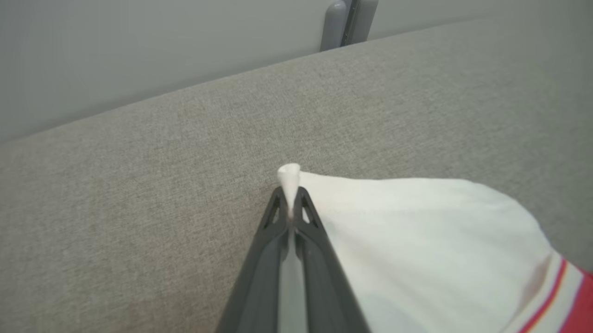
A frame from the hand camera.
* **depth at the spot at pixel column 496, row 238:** 120 mm
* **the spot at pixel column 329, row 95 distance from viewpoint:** 177 mm
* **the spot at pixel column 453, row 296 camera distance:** 108 mm
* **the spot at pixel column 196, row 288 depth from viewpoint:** 111 mm
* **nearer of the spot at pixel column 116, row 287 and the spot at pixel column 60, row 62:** the spot at pixel column 116, row 287
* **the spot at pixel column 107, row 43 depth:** 300 mm
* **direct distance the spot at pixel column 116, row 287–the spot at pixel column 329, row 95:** 176 mm
